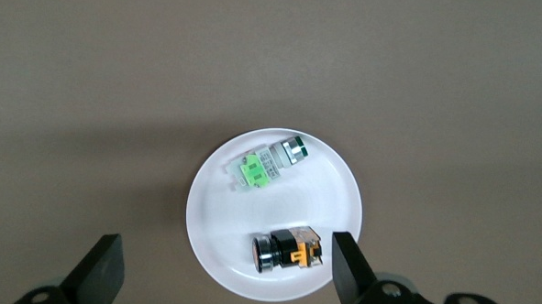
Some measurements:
How should the TCP move, along its own three axes, to reach the orange switch at (290, 249)? Report lengths in centimeters. Round it.
5 centimetres to the right; 10 centimetres down; 18 centimetres forward
